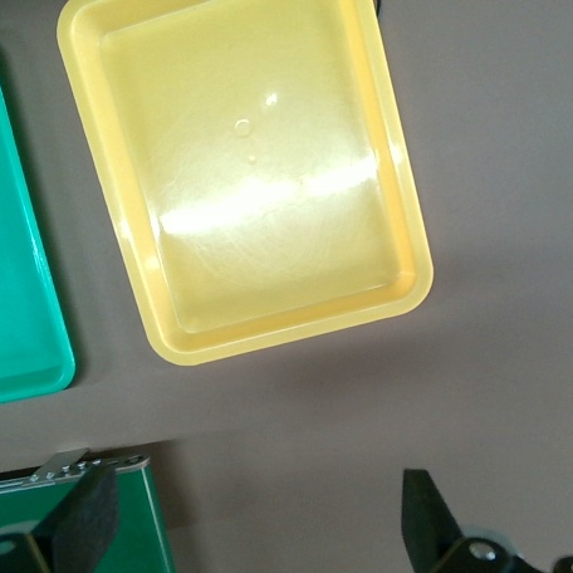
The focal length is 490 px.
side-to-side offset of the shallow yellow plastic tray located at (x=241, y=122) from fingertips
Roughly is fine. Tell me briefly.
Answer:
Close to 4 cm left.
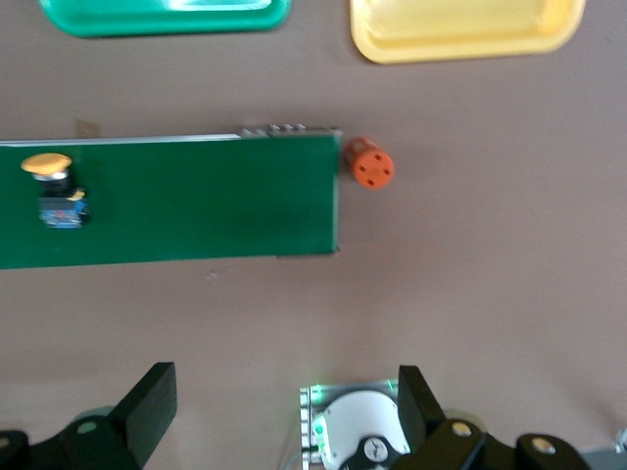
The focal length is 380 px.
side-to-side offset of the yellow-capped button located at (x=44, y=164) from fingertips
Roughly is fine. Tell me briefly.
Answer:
Close to 27 cm left.
